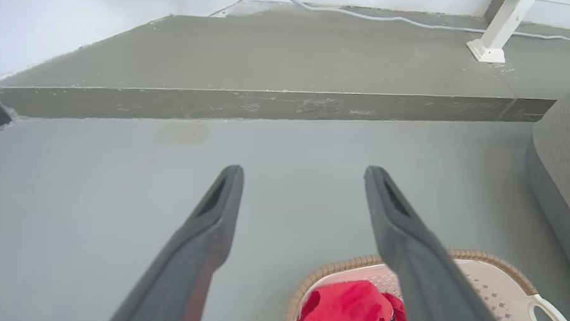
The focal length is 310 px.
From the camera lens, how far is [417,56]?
0.68 metres

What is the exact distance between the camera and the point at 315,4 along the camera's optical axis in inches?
30.85

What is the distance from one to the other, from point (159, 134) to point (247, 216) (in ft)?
0.78

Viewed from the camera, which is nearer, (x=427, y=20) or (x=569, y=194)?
(x=569, y=194)

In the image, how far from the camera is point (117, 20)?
2.015ft

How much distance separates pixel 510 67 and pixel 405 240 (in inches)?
32.54

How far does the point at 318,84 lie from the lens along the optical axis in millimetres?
593

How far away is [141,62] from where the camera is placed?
588 mm

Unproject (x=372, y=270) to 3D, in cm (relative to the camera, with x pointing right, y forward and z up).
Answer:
(9.8, 34.2, -12.3)

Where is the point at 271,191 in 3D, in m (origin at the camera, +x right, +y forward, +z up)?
(-0.024, 0.532, -0.052)

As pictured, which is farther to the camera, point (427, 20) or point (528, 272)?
point (427, 20)

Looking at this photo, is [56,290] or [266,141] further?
[266,141]

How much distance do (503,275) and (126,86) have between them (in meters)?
0.63

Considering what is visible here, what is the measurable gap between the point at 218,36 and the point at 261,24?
0.11 m

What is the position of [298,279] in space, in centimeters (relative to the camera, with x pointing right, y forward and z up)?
(2.0, 45.2, -17.5)

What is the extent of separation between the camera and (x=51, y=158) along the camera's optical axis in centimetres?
53.1

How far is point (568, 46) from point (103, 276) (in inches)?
47.22

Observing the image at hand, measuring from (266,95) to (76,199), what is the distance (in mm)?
361

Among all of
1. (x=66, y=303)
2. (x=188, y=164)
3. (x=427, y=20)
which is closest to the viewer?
(x=66, y=303)

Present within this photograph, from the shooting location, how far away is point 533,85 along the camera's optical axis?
66.1 centimetres

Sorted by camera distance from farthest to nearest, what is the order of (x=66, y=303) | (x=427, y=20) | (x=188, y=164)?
(x=427, y=20) → (x=188, y=164) → (x=66, y=303)

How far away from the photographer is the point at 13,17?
480 mm

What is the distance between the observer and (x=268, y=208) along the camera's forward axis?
20.17 inches
